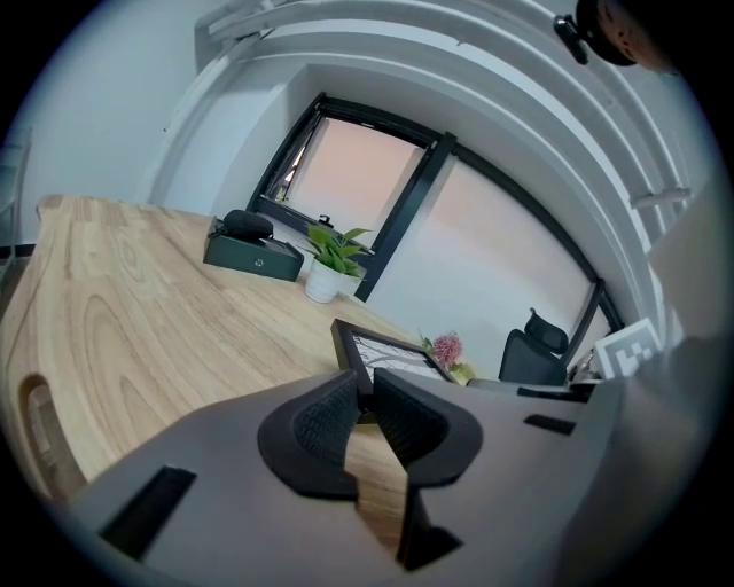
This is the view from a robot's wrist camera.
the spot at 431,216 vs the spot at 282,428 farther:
The spot at 431,216.
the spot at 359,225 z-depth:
1.035 m.
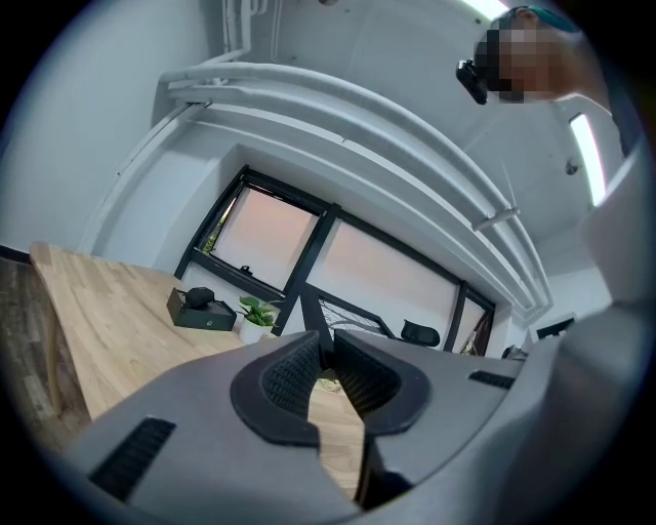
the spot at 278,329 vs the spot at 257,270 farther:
The spot at 257,270.
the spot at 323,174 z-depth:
1.009 m.
